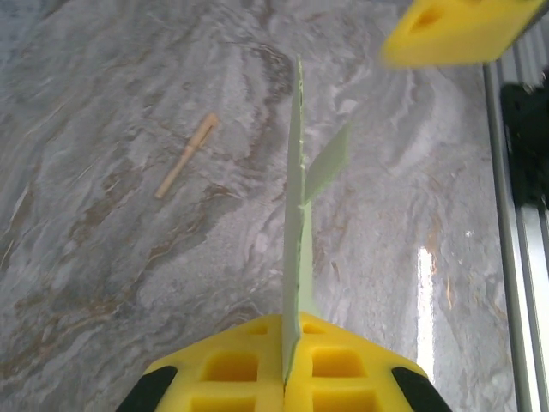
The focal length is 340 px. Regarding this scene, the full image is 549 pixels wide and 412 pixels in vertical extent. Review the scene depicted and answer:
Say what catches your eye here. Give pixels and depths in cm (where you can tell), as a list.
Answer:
- card (294, 222)
- thin tan stick (184, 156): 44.3 cm

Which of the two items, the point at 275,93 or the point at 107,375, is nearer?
the point at 107,375

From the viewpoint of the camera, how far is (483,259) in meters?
0.399

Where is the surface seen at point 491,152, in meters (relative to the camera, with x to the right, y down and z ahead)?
(0.295, -0.075, 0.462)

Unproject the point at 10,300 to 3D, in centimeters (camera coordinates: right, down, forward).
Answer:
(-29.7, 10.4, 36.9)

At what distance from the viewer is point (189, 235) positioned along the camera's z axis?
40.3 cm

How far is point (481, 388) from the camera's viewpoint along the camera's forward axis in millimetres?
346

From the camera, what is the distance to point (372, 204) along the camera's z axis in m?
0.423

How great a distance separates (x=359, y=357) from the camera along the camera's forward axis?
6.7 cm

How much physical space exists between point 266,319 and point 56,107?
1.715 ft

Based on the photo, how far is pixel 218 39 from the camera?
1.727 ft

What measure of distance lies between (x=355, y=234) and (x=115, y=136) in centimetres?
34.3

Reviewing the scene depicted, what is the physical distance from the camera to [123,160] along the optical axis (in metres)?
0.439

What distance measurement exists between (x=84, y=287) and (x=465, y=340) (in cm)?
42.6

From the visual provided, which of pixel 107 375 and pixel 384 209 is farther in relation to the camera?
pixel 384 209

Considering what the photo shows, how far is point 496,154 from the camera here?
0.457 metres

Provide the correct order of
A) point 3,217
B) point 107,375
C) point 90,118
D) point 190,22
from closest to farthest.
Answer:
point 107,375
point 3,217
point 90,118
point 190,22

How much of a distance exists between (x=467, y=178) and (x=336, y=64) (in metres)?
0.251
